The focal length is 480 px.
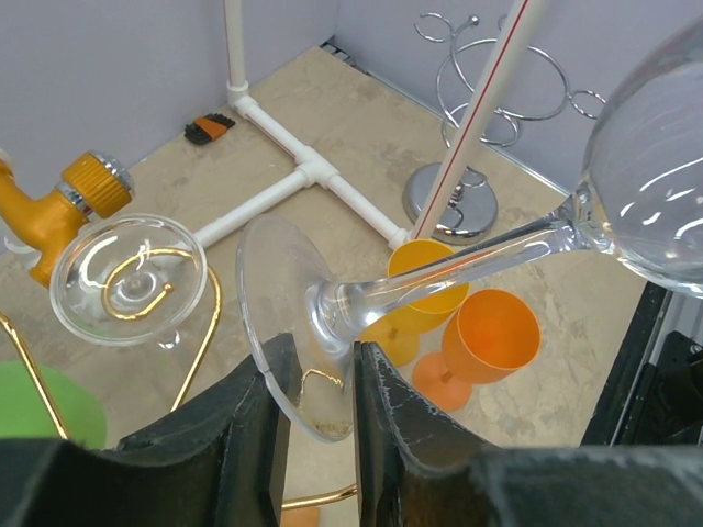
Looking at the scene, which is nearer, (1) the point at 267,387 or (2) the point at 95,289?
(1) the point at 267,387

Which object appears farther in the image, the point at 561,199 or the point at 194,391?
the point at 561,199

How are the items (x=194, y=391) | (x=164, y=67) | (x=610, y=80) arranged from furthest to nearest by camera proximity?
(x=610, y=80) → (x=164, y=67) → (x=194, y=391)

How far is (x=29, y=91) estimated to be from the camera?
49.5 centimetres

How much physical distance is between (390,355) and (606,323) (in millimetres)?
328

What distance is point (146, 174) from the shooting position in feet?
2.208

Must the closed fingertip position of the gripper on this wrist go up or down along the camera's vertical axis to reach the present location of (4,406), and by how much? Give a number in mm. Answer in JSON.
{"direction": "down", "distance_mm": 53}

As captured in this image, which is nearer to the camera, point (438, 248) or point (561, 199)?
point (438, 248)

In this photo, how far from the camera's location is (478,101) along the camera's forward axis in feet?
1.409

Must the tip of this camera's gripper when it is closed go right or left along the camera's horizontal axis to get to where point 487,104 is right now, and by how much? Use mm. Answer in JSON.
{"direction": "right", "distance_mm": 132}

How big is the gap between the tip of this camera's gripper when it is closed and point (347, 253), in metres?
0.514

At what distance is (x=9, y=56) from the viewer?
0.460m

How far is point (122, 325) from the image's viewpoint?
8.42 inches

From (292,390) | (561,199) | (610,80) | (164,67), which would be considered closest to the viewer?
(292,390)

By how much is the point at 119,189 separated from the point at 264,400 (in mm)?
239

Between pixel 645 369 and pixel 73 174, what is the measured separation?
70.1cm

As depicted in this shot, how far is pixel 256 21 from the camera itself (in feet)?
2.366

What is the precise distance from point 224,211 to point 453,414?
1.325 feet

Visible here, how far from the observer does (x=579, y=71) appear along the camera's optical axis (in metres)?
0.706

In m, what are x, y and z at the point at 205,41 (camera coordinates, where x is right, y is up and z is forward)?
(-0.206, 0.313, 0.662)

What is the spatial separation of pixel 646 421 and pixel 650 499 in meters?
0.692

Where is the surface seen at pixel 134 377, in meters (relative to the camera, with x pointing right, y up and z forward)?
(-0.244, -0.128, 0.527)

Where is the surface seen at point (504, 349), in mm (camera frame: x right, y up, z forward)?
(155, -87, 480)

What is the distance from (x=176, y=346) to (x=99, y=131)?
29.5 cm

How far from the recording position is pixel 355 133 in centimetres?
78.6

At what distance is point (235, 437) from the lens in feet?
0.252

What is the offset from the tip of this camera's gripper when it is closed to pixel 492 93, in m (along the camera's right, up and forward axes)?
(0.133, 0.175, 0.270)
